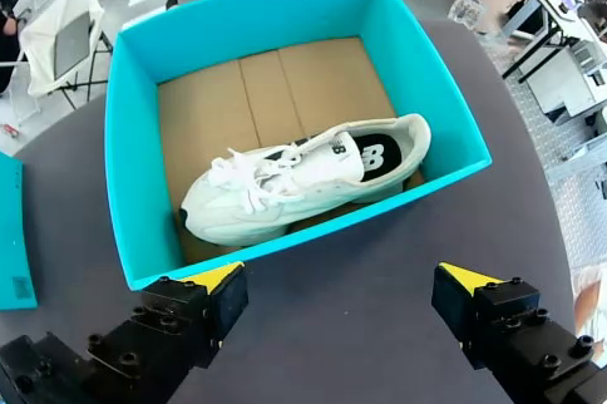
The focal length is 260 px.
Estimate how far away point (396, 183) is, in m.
0.297
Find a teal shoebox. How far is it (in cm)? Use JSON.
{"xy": [218, 29], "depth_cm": 29.5}
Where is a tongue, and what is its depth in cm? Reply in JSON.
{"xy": [332, 161], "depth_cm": 25.2}
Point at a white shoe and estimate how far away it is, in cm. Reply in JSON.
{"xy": [243, 202], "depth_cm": 24.5}
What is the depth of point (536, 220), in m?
0.413
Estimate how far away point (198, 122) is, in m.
0.333
